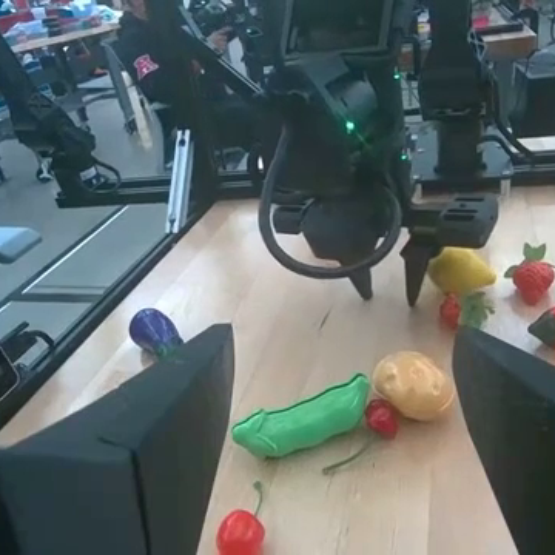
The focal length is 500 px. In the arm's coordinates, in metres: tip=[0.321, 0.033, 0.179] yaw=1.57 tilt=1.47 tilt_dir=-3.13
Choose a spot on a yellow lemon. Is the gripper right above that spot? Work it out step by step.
Yellow lemon: pixel (463, 270)
Where the gripper would land: below the image
Error right in the image ≈ 0.109 m
Error up in the image ≈ 0.285 m
Image right, in the arm's axes = (cos(yaw), sin(yaw)) = (cos(1.57), sin(1.57)) = (0.001, 1.000)
Image up, in the arm's axes = (-sin(yaw), cos(yaw)) = (-1.000, 0.001)
Move = error right × image right + error up × image up = 0.109 × (0.001, 1.000) + 0.285 × (-1.000, 0.001) = (-0.285, 0.109) m
New position = tip + move = (0.321, 0.033) + (-0.285, 0.109) = (0.036, 0.142) m
Length of the move = √((-0.285)² + 0.109²) = 0.305 m
Lined up (within 0.02 m)? 0.305 ≥ 0.02, so no
